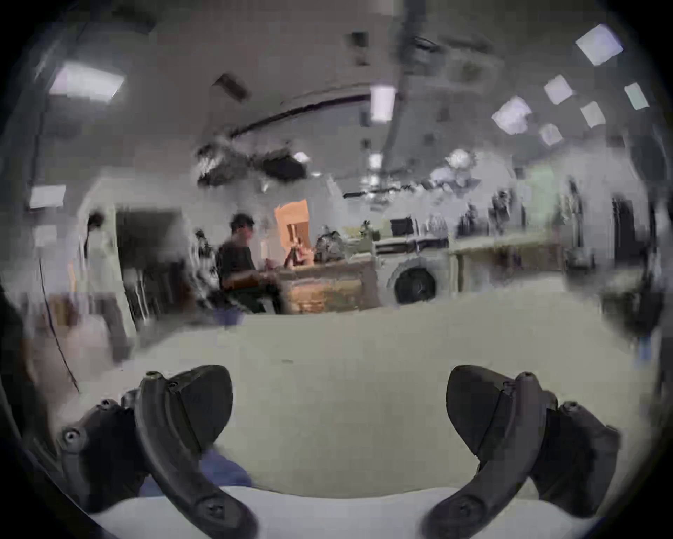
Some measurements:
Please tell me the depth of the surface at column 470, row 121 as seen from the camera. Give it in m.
4.49 m
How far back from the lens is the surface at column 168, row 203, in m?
3.43 m
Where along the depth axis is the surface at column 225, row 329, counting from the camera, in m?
0.85 m
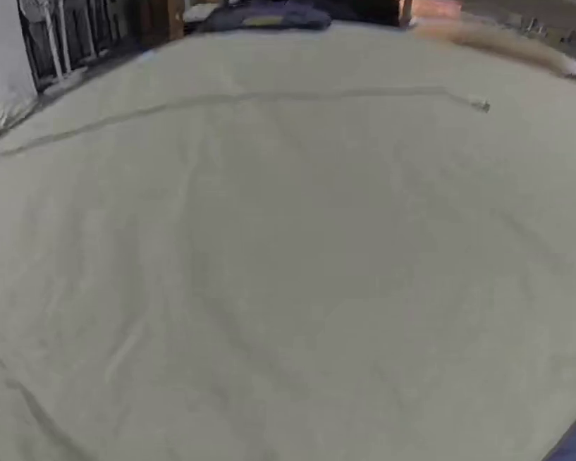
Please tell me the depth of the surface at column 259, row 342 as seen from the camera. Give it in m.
0.22 m
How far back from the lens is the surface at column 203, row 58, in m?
0.68 m
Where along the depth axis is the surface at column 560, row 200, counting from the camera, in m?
0.31 m
